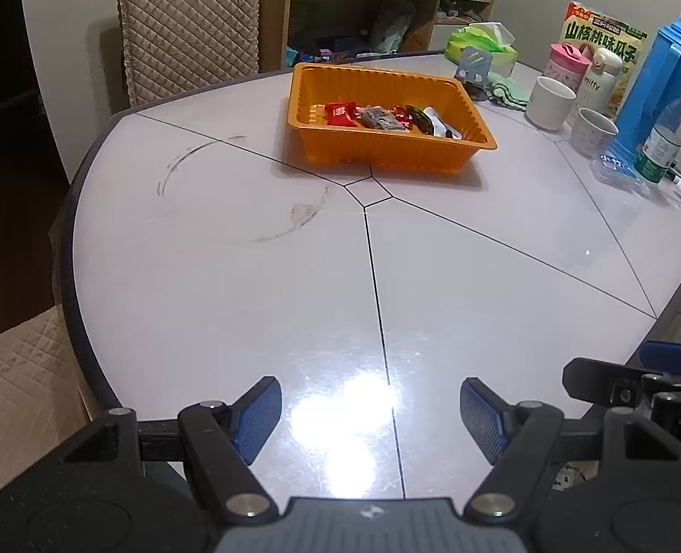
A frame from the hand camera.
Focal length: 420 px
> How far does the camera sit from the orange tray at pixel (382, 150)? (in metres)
Approximately 0.530 m.
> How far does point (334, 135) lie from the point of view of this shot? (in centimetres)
Around 50.6 cm.
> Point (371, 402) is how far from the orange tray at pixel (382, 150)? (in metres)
About 0.330 m.
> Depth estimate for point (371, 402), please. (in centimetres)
It's about 34.9 cm away.
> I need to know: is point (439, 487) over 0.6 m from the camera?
Nope
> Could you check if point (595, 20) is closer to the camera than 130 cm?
Yep
